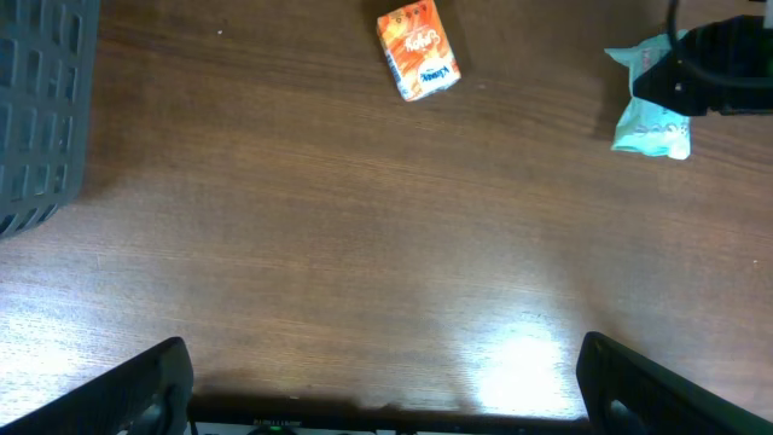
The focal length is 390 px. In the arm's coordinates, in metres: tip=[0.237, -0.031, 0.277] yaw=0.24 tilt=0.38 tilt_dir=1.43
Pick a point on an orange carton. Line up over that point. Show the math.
Orange carton: at (412, 34)
Where the gripper would land: (342, 222)
Error right in the picture ≈ 0.060 m
Error up in the picture ≈ 0.169 m
Picture right, in the arm's axes = (cos(yaw), sin(yaw)) = (cos(0.24), sin(0.24)) = (0.971, 0.238)
Picture up, in the arm's axes = (-sin(yaw), cos(yaw)) = (-0.238, 0.971)
Move = error right × picture right + error up × picture up = 0.060 × (0.971, 0.238) + 0.169 × (-0.238, 0.971) = (0.018, 0.178) m
Target = tip + move = (0.237, -0.031) + (0.018, 0.178) = (0.255, 0.147) m
Length of the move = √(0.018² + 0.178²) = 0.179 m
Lined up before the move (within 0.02 m)? 0.179 ≥ 0.02, so no
